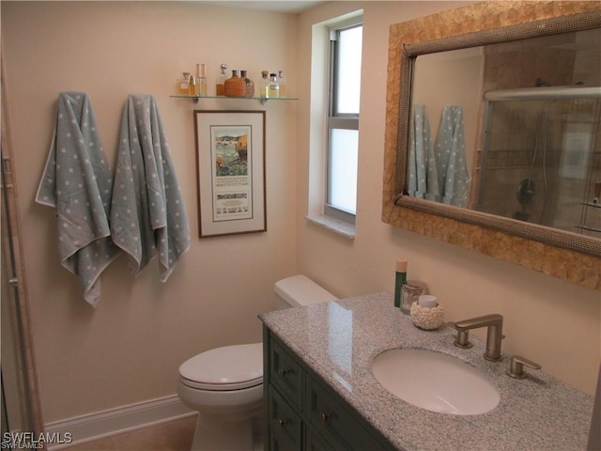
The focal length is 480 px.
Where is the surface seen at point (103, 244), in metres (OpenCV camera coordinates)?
(-0.94, 0.09, 2.28)

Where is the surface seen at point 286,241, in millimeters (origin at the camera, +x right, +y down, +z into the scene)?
(-80, 97, 2826)

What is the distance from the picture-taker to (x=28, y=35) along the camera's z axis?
2.06m

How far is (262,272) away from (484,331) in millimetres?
1454

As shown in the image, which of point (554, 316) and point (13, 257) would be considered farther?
point (13, 257)

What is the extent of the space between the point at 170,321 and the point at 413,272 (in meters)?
1.39

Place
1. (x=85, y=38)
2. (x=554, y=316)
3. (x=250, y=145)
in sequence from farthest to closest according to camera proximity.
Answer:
(x=250, y=145) → (x=85, y=38) → (x=554, y=316)

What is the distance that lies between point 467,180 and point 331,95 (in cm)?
116

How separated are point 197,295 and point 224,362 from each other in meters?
0.48

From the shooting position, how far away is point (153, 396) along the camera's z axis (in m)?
2.64

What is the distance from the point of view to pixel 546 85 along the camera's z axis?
1.32m

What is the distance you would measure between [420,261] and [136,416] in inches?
70.4

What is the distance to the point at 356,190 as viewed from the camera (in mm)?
2301

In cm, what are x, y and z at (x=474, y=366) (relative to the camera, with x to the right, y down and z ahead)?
(53, 43, 145)

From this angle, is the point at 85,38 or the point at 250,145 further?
the point at 250,145

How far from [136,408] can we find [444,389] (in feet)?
5.84

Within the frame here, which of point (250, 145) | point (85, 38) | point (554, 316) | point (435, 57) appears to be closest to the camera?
point (554, 316)

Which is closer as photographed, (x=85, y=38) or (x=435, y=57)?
(x=435, y=57)

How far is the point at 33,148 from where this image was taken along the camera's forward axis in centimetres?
215

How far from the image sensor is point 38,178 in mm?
2180

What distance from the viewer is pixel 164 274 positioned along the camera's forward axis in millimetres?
2438

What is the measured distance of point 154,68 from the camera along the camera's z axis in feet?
7.55

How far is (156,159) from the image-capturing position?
2.28 m
